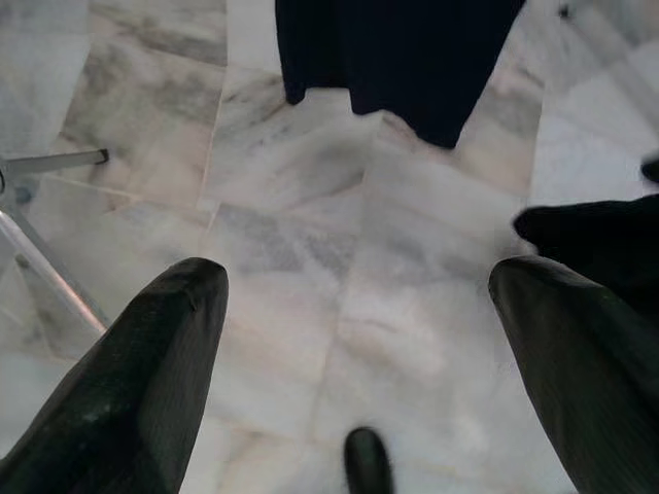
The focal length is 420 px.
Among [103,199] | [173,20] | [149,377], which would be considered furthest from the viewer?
[173,20]

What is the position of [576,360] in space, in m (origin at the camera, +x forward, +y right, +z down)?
(0.069, 0.040, 0.019)

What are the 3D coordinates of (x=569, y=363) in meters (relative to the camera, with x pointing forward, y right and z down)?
(0.071, 0.040, 0.020)

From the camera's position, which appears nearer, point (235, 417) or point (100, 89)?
point (235, 417)

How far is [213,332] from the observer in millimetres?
90

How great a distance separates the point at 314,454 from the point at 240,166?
20.07 inches

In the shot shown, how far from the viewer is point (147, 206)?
75.4 cm

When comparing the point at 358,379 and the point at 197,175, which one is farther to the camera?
the point at 197,175

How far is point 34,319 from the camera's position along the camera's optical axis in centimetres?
68.5

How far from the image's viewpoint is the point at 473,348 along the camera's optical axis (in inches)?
26.89

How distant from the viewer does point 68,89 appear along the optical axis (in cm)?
83.7

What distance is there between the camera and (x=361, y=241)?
74.2cm

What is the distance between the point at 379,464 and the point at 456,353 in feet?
0.683

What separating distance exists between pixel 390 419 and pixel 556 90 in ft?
2.422

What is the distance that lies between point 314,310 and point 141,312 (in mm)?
636

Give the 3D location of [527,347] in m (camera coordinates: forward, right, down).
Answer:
(0.086, 0.040, 0.021)

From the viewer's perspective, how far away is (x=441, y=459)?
0.627m

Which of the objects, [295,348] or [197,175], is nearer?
[295,348]

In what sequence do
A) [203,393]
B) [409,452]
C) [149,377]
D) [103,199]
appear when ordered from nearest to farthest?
[149,377] → [203,393] → [409,452] → [103,199]

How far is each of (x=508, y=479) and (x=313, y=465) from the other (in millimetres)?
288

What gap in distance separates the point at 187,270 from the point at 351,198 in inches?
27.21

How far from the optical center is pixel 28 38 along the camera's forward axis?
2.856 feet

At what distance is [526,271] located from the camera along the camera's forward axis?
0.089 m
